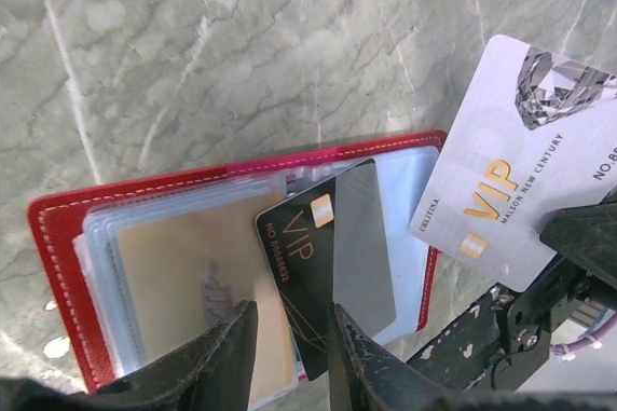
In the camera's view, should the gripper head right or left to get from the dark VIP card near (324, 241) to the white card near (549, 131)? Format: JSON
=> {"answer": "right"}
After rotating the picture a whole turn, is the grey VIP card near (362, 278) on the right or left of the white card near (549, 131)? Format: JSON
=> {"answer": "left"}
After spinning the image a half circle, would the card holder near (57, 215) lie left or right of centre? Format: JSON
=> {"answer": "right"}
